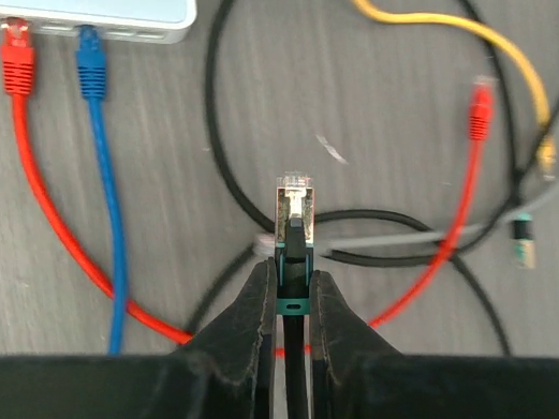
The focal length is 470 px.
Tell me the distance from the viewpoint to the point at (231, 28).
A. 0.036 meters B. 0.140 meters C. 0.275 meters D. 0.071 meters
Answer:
C
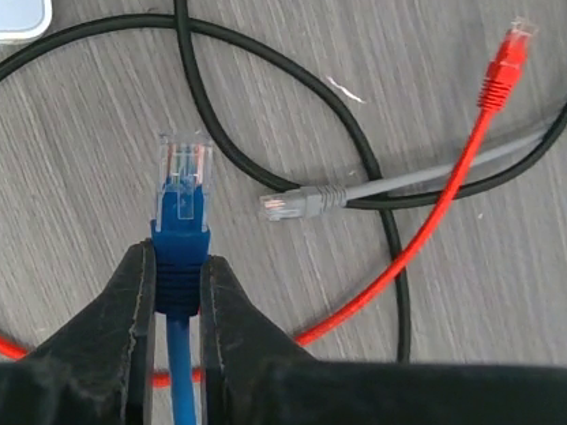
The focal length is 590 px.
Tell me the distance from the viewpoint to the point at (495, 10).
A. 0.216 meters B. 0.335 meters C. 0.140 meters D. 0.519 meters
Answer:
B
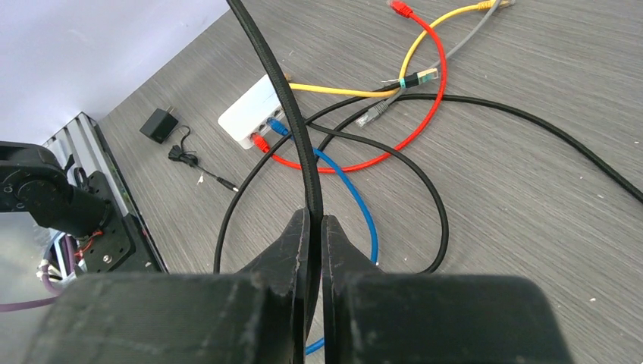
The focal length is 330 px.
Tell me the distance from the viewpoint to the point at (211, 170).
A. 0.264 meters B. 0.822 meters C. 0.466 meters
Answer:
C
